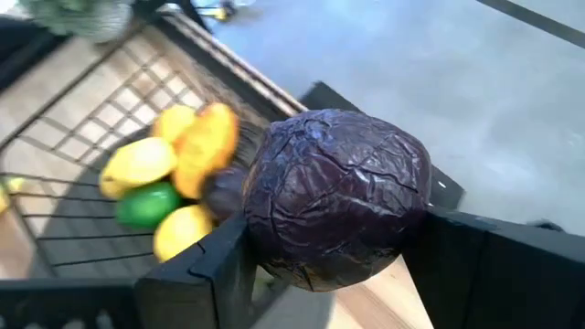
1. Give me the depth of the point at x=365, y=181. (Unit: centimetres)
7.8 centimetres
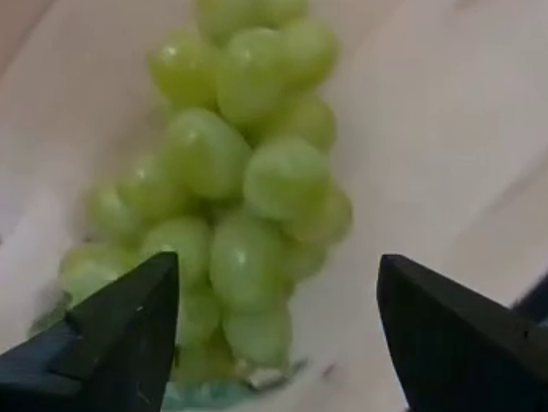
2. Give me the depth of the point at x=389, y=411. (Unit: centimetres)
24.3 centimetres
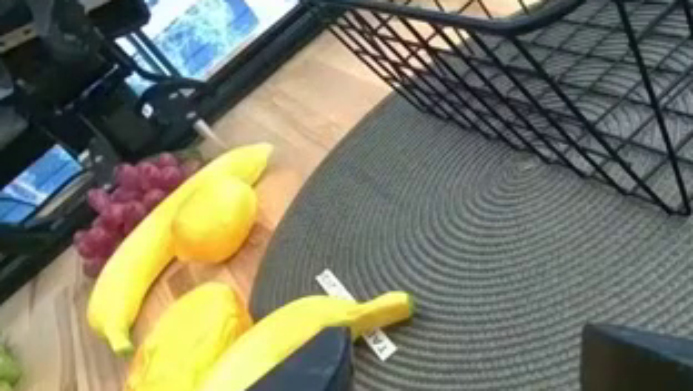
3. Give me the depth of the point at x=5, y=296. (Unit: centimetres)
73.3 centimetres
